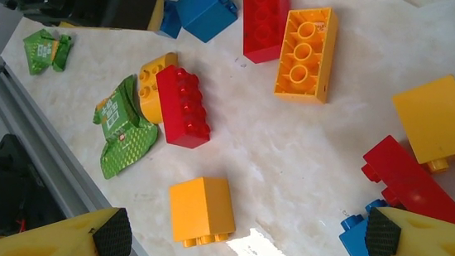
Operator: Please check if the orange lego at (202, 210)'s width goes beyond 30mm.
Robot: yes
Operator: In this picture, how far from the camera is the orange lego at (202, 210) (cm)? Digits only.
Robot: 21.7
